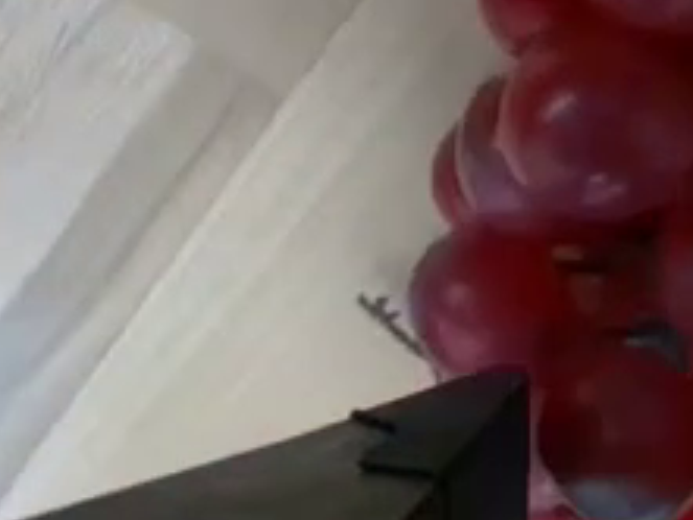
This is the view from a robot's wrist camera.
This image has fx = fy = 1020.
Work out how far pixel (48, 1) is from the camera's viewpoint. Report lengths in cm. Format: JSON
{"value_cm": 13.6}
Can you tell if pixel (208, 151) is more than 30 cm away from the camera? Format: JSON
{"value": false}
Which is the more faraway one, pixel (308, 230) or pixel (559, 427)? Format: JSON
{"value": "pixel (308, 230)"}
For this image, determine the depth of pixel (142, 136). Report lengths in cm. Format: JSON
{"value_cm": 14.3}
Which is closest to the camera between pixel (465, 505) and pixel (133, 170)? Format: JSON
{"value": "pixel (465, 505)"}
Distance of pixel (48, 1) relative to pixel (465, 505)? Report lengths in cm. Format: JSON
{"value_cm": 9.4}
What's the distance between pixel (559, 427) and pixel (308, 230)? Report lengths in cm. Format: JSON
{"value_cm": 5.7}
